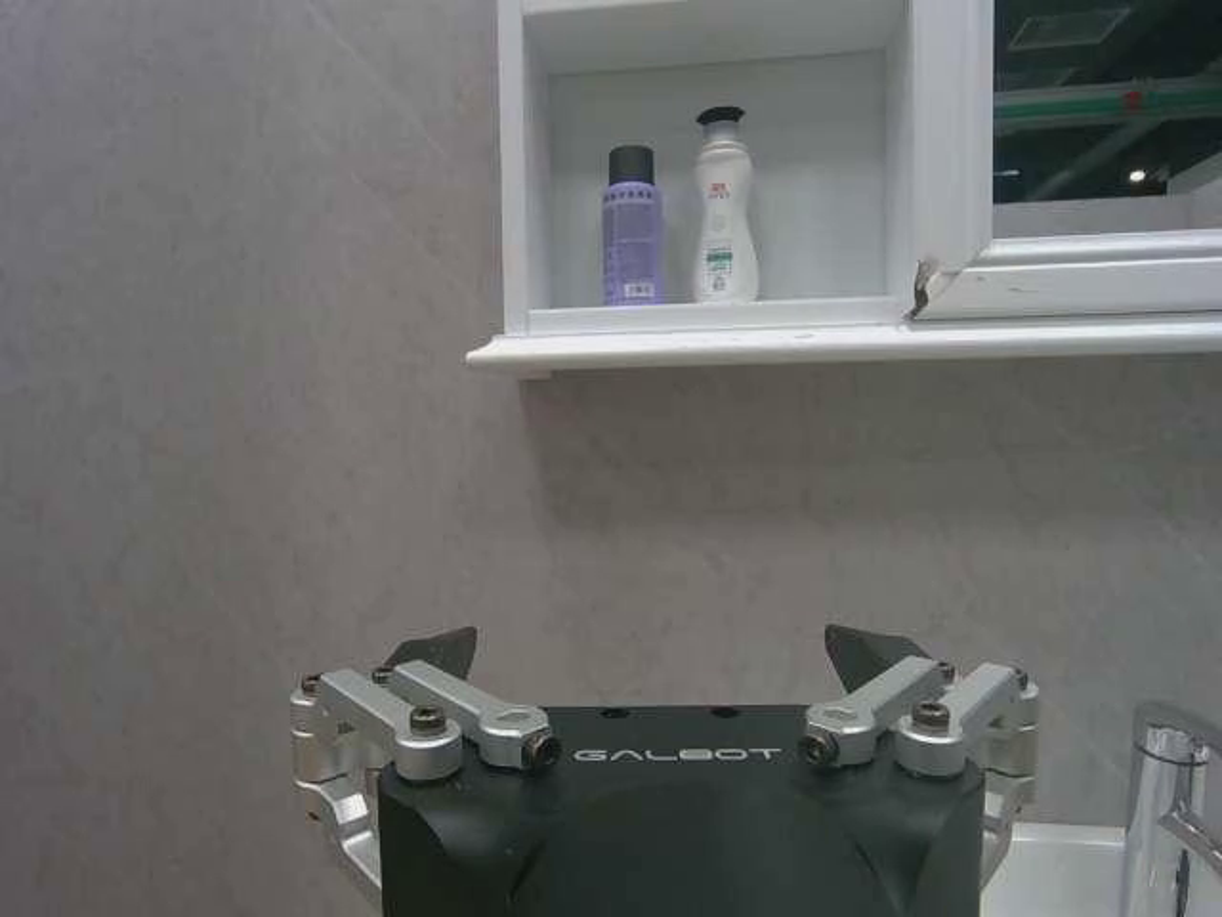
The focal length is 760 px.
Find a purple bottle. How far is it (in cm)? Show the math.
Location: (632, 226)
Edges: (632, 146), (632, 304)
Apparent size = 304 - 146 = 158 px
Actual size ≈ 12.1 cm
Distance = focal length · actual size / apparent size = 760 · 12.1 / 158 = 58.2 cm
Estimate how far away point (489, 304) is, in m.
0.633
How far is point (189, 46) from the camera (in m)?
0.654
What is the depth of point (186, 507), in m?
0.670
